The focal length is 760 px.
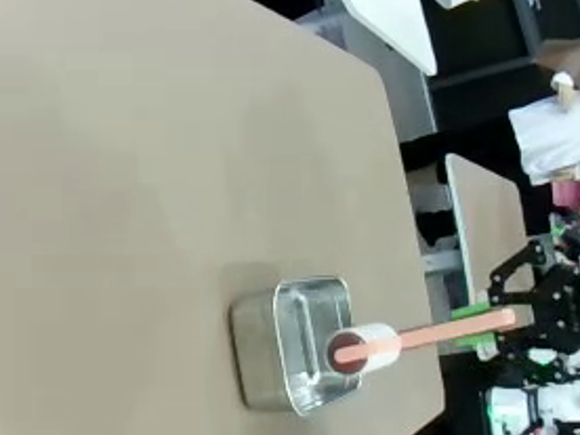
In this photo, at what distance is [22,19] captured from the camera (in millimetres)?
540

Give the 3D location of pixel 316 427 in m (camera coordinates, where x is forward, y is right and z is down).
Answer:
(0.819, 0.032, 0.229)

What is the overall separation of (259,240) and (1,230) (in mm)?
356

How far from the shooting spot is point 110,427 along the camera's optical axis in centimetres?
52.7

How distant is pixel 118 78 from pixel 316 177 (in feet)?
1.248

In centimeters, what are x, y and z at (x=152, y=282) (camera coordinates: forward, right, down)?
(61.5, -11.2, 5.3)

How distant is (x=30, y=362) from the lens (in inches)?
18.67

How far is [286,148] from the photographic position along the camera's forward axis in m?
0.906

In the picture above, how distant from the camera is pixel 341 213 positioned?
1016mm

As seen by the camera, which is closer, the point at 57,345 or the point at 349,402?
the point at 57,345

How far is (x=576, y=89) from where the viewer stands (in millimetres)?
3265

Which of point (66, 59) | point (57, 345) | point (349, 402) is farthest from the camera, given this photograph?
point (349, 402)

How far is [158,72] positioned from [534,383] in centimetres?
192.0

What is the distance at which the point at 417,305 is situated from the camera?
1232 millimetres

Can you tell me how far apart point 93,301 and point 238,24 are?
44.0 cm

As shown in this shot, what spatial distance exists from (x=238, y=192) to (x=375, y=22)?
0.857m

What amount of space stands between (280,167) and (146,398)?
1.243 feet

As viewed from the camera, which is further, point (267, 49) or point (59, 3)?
point (267, 49)

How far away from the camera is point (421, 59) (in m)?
1.762

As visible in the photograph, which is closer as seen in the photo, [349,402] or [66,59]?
[66,59]

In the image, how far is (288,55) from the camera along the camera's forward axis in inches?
38.44

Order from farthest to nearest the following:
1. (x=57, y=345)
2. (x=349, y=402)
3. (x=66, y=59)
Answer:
(x=349, y=402) → (x=66, y=59) → (x=57, y=345)

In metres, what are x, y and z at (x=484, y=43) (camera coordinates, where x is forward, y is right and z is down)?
(5.103, 1.360, -1.209)
